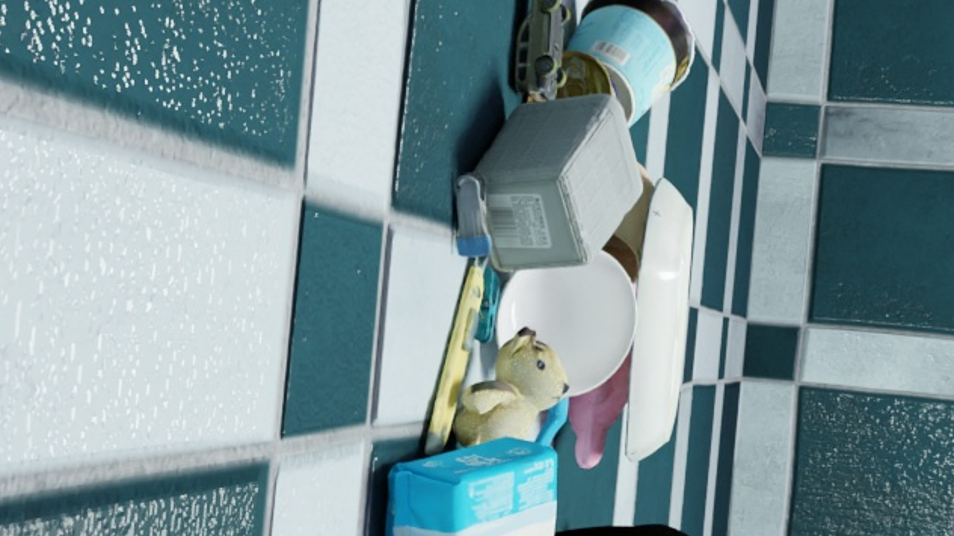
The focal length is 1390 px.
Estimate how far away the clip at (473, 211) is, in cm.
94.3
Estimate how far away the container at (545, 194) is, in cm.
99.9
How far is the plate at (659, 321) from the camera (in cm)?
124.7
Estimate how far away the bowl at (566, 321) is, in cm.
107.5
